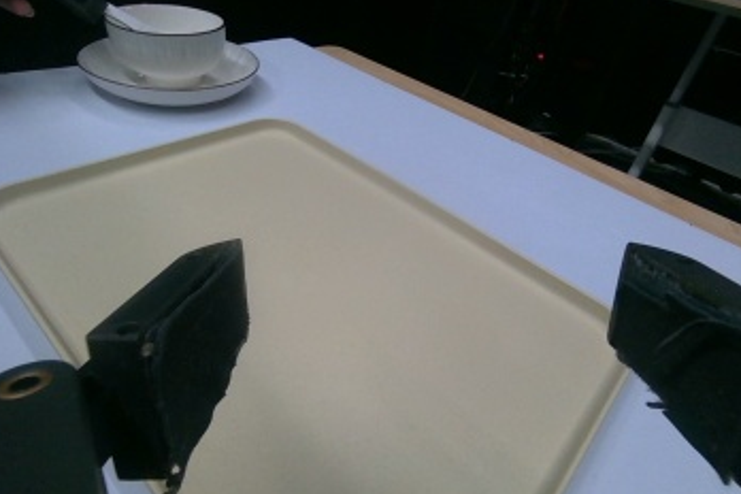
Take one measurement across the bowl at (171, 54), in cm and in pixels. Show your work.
True size ≈ 10.7 cm
Edges: (109, 45), (224, 45)
Size in the image = 224 - 109 = 115 px
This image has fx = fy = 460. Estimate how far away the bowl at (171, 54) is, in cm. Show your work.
Distance from the camera = focal length * true size / size in the image = 460 * 10.7 / 115 = 42.8 cm
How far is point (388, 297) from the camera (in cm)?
30.1
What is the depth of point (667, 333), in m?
0.08
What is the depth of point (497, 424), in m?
0.24
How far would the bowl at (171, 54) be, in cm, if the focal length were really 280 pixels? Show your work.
Distance from the camera = focal length * true size / size in the image = 280 * 10.7 / 115 = 26.1 cm
